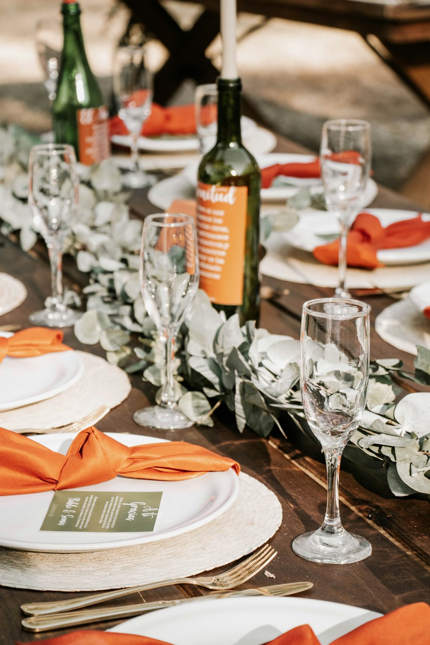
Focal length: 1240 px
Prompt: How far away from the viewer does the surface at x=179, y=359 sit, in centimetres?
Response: It's 122.9 centimetres away.

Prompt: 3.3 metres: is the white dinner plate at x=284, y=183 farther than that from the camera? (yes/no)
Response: No.

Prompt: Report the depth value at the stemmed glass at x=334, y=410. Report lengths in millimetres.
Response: Approximately 942 millimetres.

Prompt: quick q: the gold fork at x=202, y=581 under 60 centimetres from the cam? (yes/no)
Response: No.

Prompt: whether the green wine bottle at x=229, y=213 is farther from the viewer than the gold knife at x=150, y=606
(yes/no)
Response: Yes.

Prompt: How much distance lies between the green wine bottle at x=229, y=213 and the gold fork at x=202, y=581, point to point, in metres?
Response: Around 0.451 metres, point to point.

